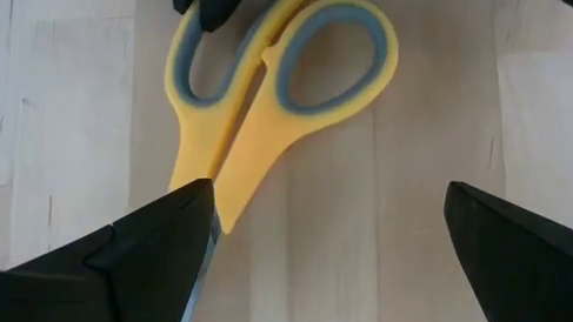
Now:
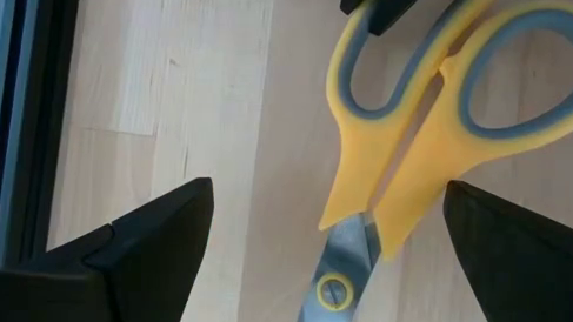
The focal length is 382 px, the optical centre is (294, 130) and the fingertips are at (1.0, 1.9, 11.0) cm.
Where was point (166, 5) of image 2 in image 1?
[13, 40]
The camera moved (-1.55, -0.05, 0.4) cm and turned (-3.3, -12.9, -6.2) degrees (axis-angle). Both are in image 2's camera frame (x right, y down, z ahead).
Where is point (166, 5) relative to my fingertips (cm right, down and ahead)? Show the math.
In image 1: (13, 40)
Lens distortion: small, but there's too little parallax to triangulate reliably
Estimated depth ≈ 16.7 cm
Right of the camera = (x - centre x) × depth / focal length = (166 - 294) × 16.7 / 382 = -5.6 cm
Down from the camera = (y - centre y) × depth / focal length = (5 - 130) × 16.7 / 382 = -5.5 cm
From the fingertips = (right, down, depth) - fingertips = (-5.6, -5.5, 16.7) - (1.0, 1.9, 11.0) = (-6.6, -7.4, 5.7) cm
Between the fingers? no
